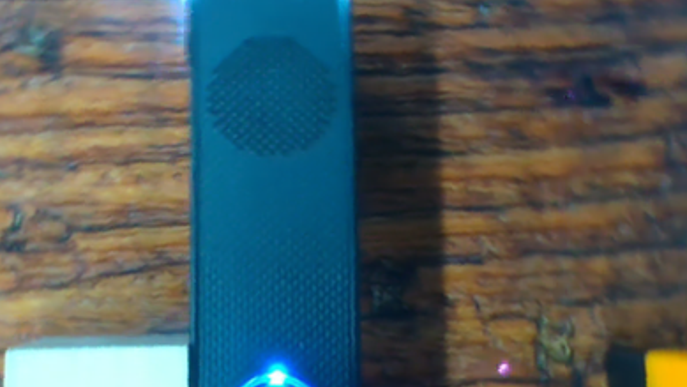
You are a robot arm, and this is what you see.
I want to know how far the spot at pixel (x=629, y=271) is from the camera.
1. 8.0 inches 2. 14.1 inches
2. 14.1 inches

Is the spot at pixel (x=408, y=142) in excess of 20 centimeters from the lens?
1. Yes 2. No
1. Yes

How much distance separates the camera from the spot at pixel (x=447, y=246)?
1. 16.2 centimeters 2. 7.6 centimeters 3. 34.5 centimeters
3. 34.5 centimeters

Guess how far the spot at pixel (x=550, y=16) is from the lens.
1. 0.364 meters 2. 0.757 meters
1. 0.364 meters

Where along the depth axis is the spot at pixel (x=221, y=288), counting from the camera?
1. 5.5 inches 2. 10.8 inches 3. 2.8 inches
2. 10.8 inches

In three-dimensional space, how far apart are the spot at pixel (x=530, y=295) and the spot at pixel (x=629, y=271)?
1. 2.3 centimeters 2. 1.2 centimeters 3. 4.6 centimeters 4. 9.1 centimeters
3. 4.6 centimeters

